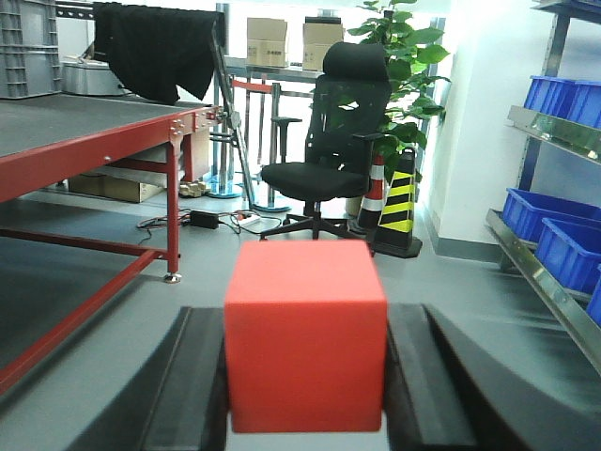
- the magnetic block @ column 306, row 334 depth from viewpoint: 10 centimetres.
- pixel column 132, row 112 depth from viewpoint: 196 centimetres.
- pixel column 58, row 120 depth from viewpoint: 163 centimetres.
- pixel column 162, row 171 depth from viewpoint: 203 centimetres.
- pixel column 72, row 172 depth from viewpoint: 134 centimetres.
